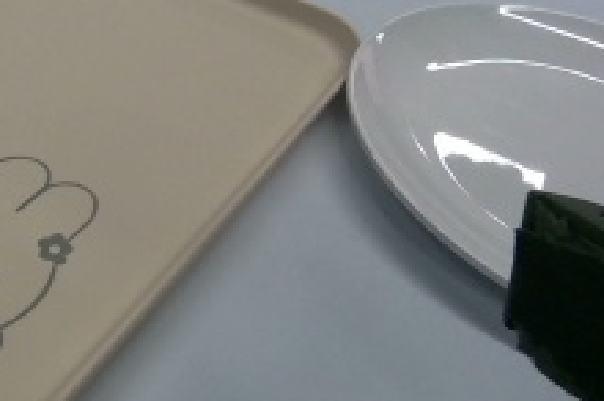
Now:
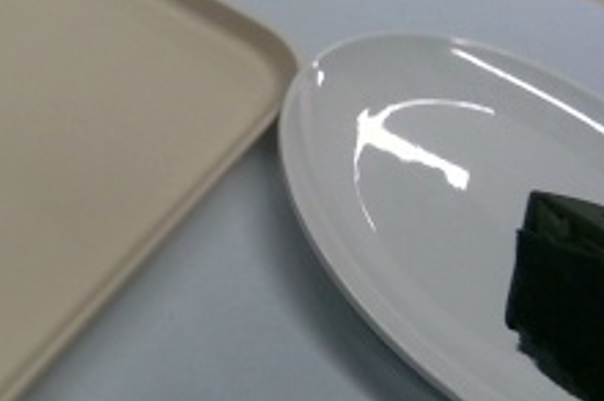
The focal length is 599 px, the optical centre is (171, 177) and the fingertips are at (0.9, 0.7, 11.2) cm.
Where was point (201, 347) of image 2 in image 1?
[293, 277]
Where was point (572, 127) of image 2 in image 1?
out of view
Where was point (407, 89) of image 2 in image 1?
[467, 51]
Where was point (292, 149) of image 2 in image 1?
[361, 107]
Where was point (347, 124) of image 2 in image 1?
[411, 85]
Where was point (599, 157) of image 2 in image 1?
out of view
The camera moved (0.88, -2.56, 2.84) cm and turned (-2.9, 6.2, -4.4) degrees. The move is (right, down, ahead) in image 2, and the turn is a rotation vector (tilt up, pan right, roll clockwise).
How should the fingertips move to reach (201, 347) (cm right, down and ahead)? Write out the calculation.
In image 1: (293, 277)
Lens distortion: small
Corrected for the turn = (293, 277) rotated by (2.9, -6.2, 4.4) degrees = (219, 251)
Disparity in y = 251 − 347 = -96 px
Pixels from centre = 251 − 177 = 74 px
Depth = (focal length × move down − pixels from centre × move ahead) / disparity = (599 × (-2.56) − 74 × 2.84) / (-96) = (-1533.44 − 210.16) / (-96) = -1743.6 / (-96) = 18.2 cm
Right of the camera = (x − centre x) × depth / focal length = (201 − 171) × 18.2 / 599 = 0.9 cm
Down from the camera = (y − centre y) × depth / focal length = (347 − 177) × 18.2 / 599 = 5.2 cm
From the fingertips = (right, down, depth) − fingertips = (0.9, 5.2, 18.2) − (0.9, 0.7, 11.2) = (0.0, 4.5, 7.0) cm
Would the fingertips close on that exact spot? no
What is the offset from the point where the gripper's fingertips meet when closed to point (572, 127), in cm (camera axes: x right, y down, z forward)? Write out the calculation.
In image 1: out of view, so can't triangulate
Depth ≈ 27.9 cm
Right of the camera ≈ 18.9 cm
Down from the camera ≈ -2.4 cm
From the fingertips = (right, down, depth) − fingertips = (18.9, -2.4, 27.9) − (0.9, 0.7, 11.2) = (18.0, -3.1, 16.7) cm
Would the fingertips close on that exact spot? no
